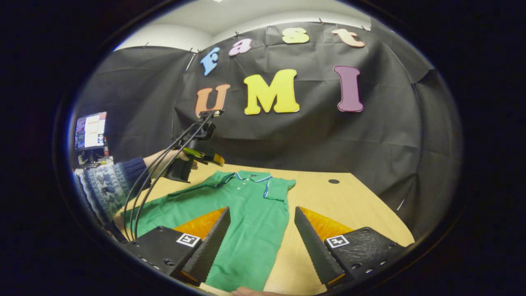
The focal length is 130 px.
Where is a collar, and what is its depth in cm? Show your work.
Pixel: (258, 177)
Opposite edges: (235, 175), (270, 178)
Size in pixels = sqrt((270 - 235)^2 + (178 - 175)^2) = 35 px
Actual size ≈ 15.5 cm
Depth = focal length * actual size / size in pixels = 130 * 15.5 / 35 = 57.6 cm
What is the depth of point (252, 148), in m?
0.789
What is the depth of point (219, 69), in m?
0.818
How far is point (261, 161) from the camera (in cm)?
79.4
